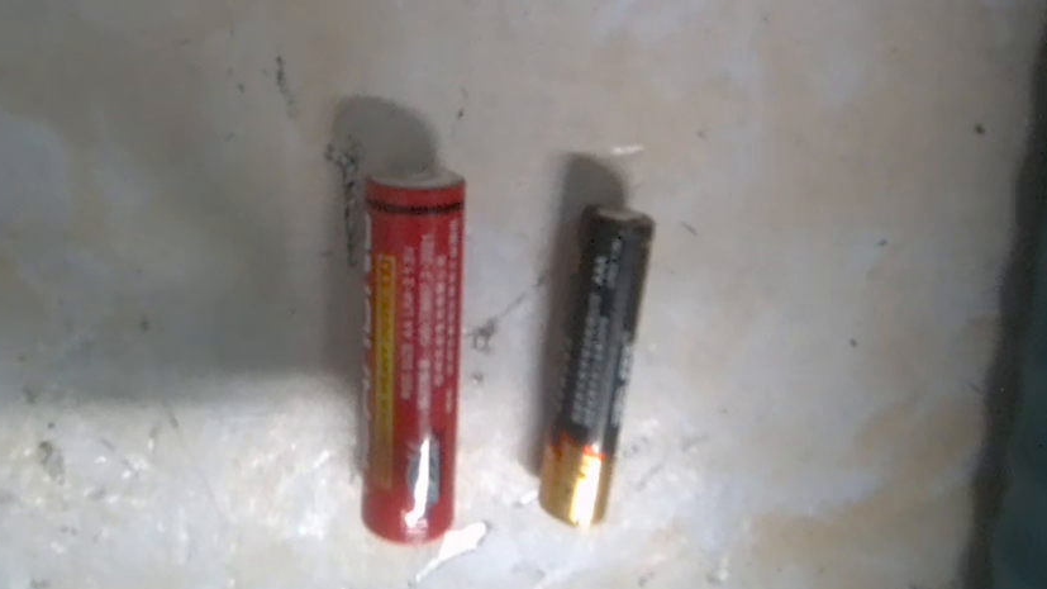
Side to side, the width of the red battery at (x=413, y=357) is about 0.012 metres.
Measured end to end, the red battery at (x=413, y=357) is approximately 0.047 metres.
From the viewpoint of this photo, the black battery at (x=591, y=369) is 0.117 metres away.
